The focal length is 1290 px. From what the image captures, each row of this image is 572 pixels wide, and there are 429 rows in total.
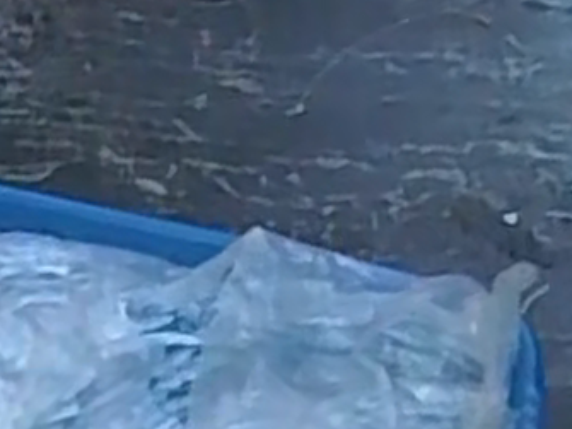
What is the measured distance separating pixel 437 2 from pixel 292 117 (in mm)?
160

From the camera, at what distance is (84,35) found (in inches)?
34.49

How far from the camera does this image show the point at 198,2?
0.911 meters

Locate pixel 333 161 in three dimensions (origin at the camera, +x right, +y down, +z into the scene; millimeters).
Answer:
(30, -34, 824)

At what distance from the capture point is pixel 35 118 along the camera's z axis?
2.704 ft

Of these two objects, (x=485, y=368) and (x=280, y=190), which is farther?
(x=280, y=190)

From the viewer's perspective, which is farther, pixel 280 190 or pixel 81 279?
pixel 280 190

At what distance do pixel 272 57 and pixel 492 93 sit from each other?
5.99 inches

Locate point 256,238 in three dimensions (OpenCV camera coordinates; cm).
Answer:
(-1.5, 1.2, 63.7)

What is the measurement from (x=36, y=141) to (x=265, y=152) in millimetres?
146

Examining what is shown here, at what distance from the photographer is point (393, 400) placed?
61.5cm

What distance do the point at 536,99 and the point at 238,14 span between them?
21.6 centimetres

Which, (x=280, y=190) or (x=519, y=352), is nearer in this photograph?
(x=519, y=352)

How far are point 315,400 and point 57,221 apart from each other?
0.167 m

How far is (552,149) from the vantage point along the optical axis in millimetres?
851

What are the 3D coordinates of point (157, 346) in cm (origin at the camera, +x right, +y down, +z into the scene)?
(-6.4, 6.5, 64.5)

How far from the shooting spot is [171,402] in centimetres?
64.5

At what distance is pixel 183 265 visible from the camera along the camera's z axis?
2.186ft

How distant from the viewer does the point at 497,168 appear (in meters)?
0.835

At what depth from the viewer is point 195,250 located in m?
0.667

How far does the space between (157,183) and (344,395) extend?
0.785 ft
